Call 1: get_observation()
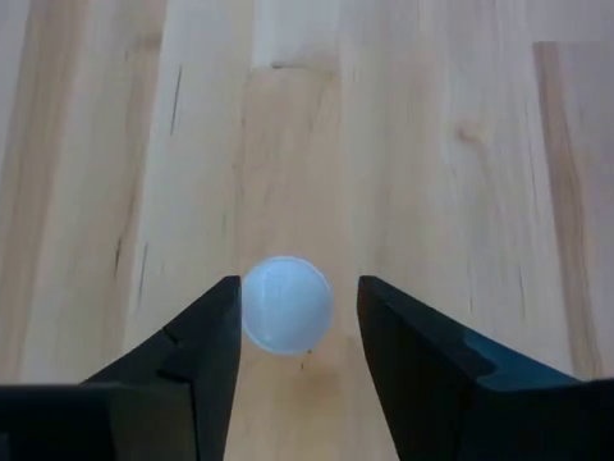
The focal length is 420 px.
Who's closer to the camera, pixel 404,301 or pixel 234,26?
Pixel 404,301.
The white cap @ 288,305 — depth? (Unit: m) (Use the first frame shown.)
Around 0.112 m.
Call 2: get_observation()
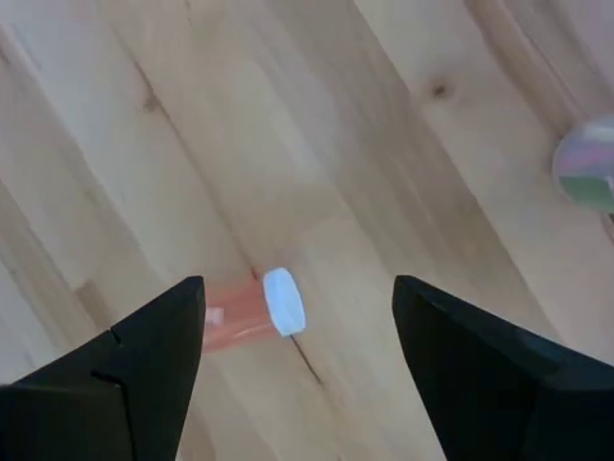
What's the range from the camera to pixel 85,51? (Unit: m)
Around 0.174 m.
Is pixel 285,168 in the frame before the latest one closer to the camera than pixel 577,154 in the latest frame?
No.
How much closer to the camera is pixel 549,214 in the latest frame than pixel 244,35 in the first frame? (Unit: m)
0.036 m.
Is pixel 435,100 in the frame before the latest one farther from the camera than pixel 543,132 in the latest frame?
Yes.
